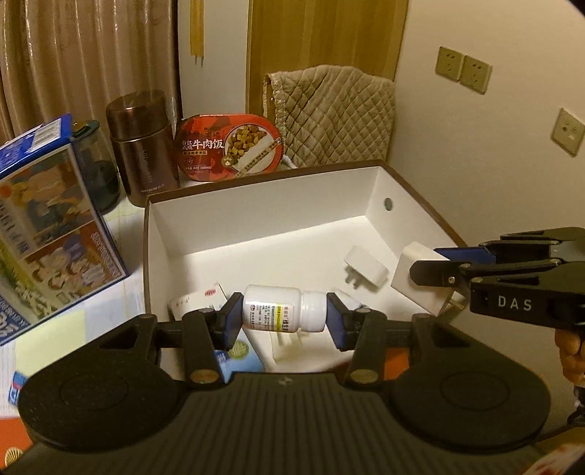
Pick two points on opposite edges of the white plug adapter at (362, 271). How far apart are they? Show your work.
Real span ≈ 6.0 cm
Edges: (345, 257), (380, 286)
Span in the image = √((380 - 345)² + (286 - 257)²) = 45 px
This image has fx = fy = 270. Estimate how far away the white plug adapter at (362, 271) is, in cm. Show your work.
Depth = focal length · real span / span in the image = 270 · 6.0 / 45 = 36.0 cm
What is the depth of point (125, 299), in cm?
32.0
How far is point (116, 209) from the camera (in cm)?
44.3
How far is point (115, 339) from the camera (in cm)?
7.3
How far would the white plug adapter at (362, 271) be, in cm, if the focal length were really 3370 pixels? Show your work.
Depth = focal length · real span / span in the image = 3370 · 6.0 / 45 = 449.3 cm
